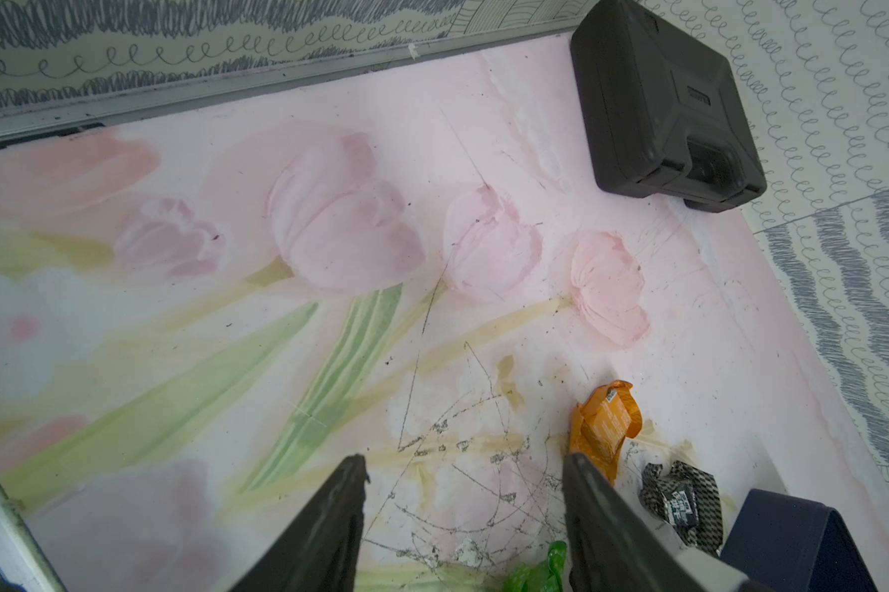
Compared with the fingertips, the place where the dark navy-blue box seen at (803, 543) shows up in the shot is lower.
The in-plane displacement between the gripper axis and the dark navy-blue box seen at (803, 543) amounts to 29 cm to the right and 23 cm down.
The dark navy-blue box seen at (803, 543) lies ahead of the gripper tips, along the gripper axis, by 10 cm.
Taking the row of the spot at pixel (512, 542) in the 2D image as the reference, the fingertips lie above it.
